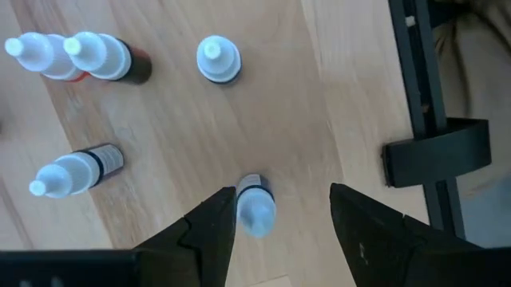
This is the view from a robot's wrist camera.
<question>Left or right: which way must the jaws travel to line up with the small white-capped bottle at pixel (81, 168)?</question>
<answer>left</answer>
